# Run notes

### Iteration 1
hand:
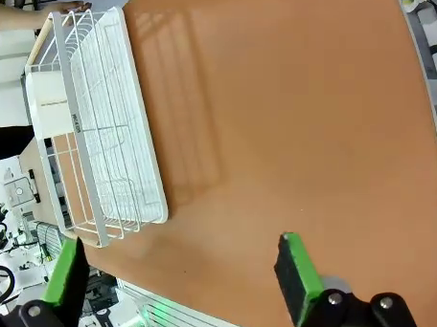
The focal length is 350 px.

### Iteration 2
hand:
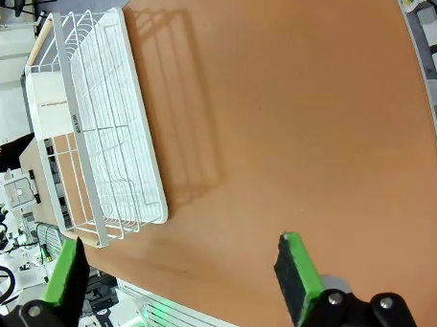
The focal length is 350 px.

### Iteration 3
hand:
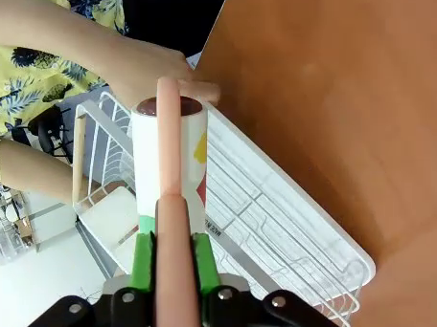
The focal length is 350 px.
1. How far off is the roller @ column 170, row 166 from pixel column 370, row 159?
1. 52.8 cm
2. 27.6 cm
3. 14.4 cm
2
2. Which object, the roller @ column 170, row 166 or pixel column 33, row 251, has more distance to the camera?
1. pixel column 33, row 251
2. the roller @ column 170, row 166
1
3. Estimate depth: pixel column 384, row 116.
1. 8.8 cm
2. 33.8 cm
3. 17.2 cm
2
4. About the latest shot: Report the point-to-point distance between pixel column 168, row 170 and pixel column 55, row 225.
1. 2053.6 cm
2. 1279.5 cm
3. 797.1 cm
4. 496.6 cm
4
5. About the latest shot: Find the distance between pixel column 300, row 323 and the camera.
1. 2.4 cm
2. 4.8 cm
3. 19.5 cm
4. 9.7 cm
4
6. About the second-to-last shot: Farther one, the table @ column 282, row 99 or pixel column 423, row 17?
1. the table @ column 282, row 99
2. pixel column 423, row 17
2
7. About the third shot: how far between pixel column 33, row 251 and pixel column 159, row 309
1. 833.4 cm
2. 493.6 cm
2
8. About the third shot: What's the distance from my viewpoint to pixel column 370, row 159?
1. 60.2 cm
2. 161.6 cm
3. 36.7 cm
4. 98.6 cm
3
